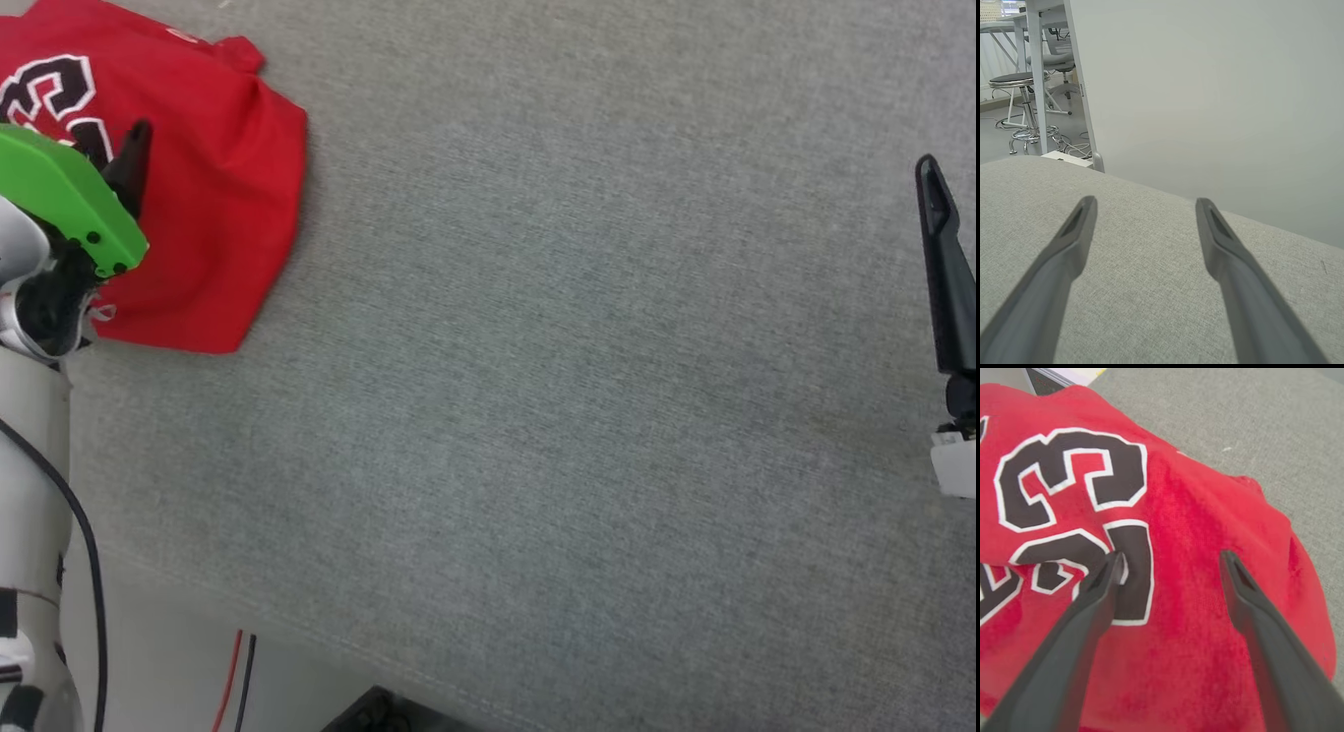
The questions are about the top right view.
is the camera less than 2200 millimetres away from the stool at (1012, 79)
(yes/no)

Yes.

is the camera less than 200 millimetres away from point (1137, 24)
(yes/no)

No.

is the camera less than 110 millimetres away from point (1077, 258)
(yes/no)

Yes.

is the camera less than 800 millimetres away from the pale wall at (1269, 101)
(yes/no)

Yes.

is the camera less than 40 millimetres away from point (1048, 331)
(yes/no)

No.

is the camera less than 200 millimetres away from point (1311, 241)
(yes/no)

No.

